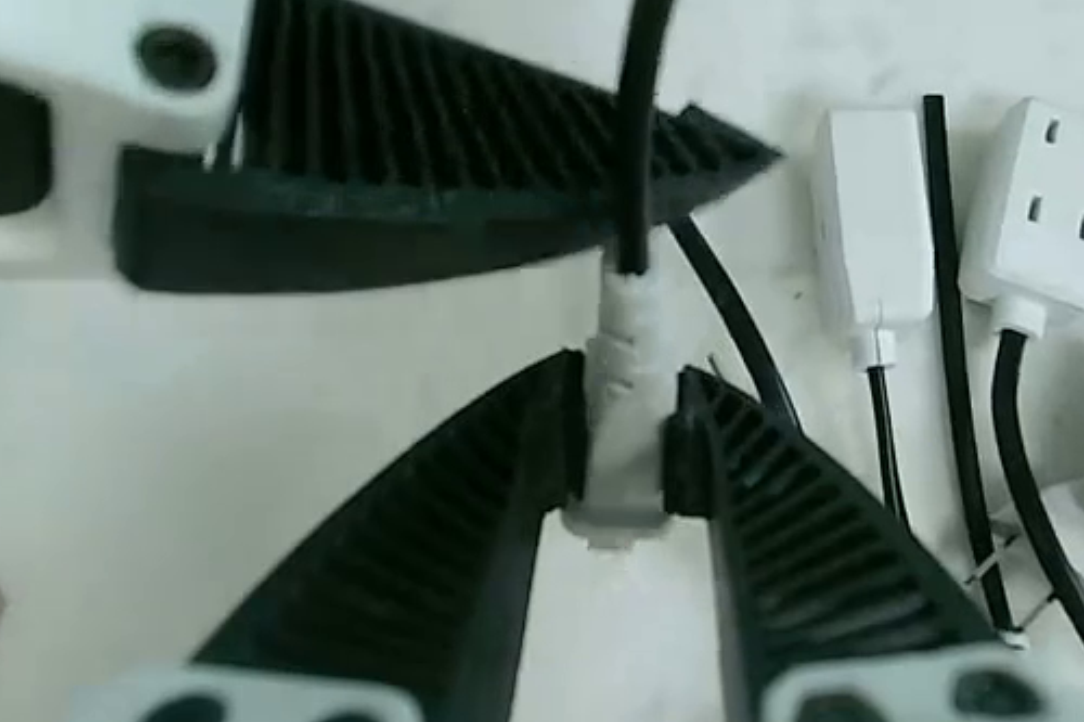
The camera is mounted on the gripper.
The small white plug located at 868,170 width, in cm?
Around 2.5 cm, I'd say.

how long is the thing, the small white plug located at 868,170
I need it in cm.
Estimated 6.0 cm.

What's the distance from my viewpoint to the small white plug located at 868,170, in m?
Looks like 0.224 m.

